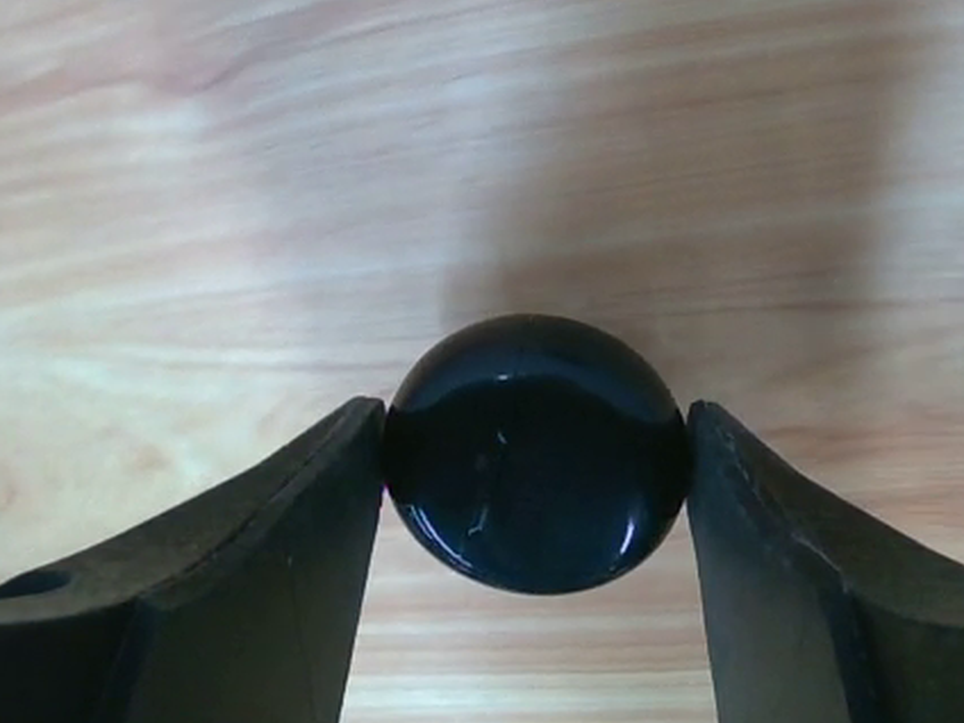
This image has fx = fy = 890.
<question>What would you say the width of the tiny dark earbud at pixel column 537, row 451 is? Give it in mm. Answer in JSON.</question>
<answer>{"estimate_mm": 48}</answer>
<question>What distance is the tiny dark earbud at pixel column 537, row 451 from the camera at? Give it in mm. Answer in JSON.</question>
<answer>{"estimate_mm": 137}</answer>
